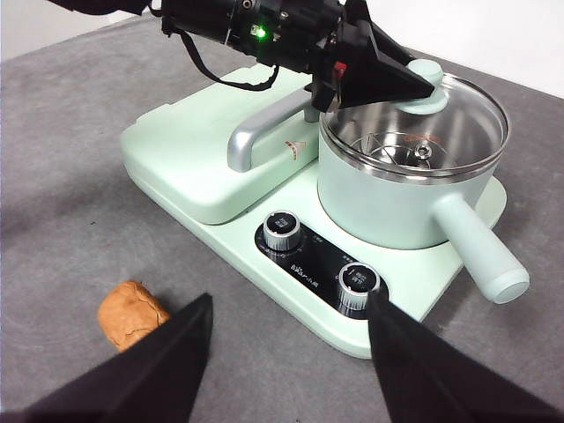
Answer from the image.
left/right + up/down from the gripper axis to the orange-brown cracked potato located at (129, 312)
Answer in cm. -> left by 13.0 cm / down by 12.3 cm
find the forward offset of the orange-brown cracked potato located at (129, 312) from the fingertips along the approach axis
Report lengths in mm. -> 169 mm
